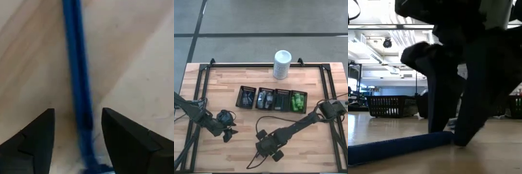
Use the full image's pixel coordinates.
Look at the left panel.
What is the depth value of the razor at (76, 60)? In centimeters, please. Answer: Depth: 10.4 centimeters.
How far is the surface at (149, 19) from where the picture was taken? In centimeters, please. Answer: Depth: 11.1 centimeters.
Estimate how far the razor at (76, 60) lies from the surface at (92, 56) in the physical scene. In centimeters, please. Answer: Looks like 0.9 centimeters.
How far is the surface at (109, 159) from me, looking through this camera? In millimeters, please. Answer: It's 112 millimeters away.
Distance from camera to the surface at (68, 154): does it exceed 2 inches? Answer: yep
